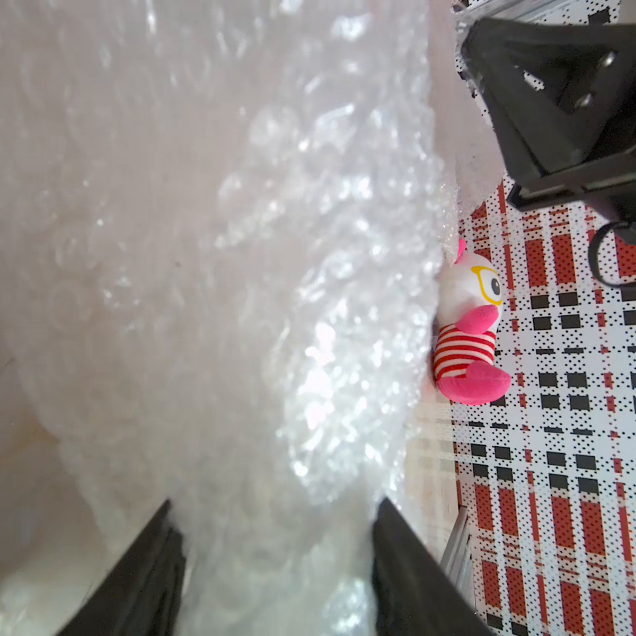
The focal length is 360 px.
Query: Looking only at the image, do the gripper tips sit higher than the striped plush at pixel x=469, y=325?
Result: No.
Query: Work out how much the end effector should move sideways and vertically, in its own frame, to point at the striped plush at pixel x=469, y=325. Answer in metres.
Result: Move the gripper 0.242 m to the right and 0.118 m down.
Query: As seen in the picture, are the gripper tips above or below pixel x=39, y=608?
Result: The gripper tips appear above pixel x=39, y=608 in the picture.
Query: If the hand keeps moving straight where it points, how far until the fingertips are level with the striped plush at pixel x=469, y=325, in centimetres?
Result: Approx. 31.8 cm.
